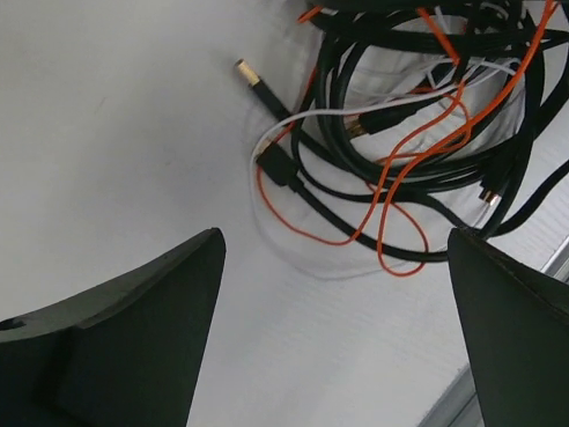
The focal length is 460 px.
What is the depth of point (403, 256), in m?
0.258
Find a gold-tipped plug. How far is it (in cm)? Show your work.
Location: (248, 73)
Edges: (237, 61), (257, 84)
Span in the image = sqrt((257 - 237)^2 + (84 - 61)^2) = 30 px
Real span: about 1.4 cm
Distance from the camera = focal length * real span / span in the image = 460 * 1.4 / 30 = 21.5 cm
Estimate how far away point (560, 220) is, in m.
0.279
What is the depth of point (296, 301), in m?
0.267
